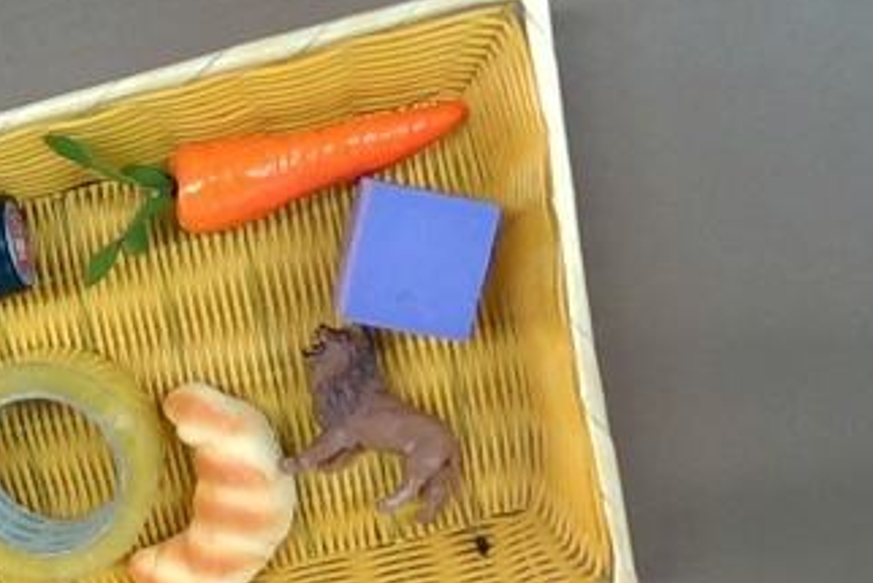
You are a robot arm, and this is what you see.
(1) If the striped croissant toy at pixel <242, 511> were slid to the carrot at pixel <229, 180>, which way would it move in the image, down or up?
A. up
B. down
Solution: A
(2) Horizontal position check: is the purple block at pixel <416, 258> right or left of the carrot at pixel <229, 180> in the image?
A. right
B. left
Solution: A
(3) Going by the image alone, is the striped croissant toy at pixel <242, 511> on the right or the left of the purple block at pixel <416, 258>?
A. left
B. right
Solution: A
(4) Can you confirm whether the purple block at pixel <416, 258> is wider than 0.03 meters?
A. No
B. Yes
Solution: B
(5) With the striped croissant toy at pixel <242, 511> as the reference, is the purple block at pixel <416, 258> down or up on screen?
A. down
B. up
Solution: B
